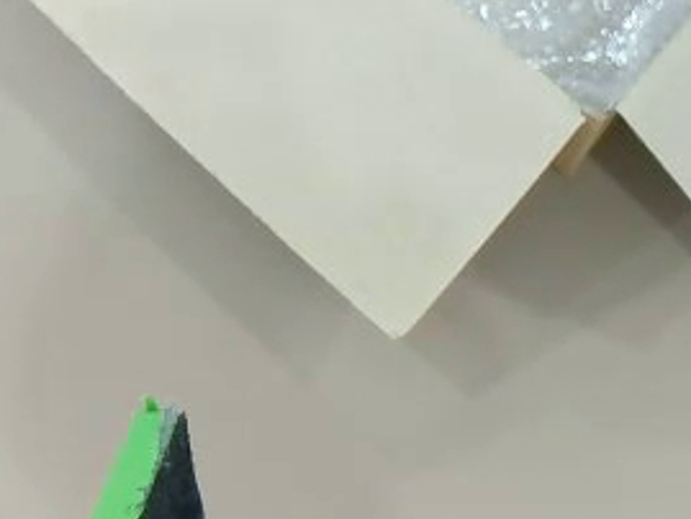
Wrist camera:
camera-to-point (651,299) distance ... 447 millimeters
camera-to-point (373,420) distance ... 454 millimeters
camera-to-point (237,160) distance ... 417 millimeters
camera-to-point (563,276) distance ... 454 millimeters
